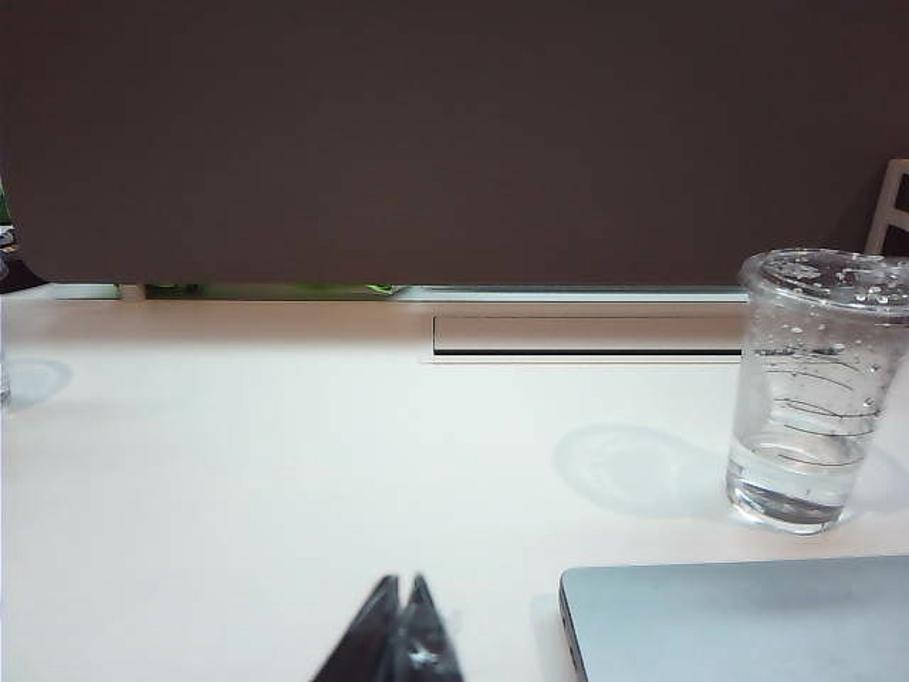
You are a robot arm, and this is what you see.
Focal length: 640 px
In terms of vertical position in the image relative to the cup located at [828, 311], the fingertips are further down.
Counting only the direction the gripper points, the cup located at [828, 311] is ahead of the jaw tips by 8 in.
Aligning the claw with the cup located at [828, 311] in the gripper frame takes 7 in to the right and 2 in down.
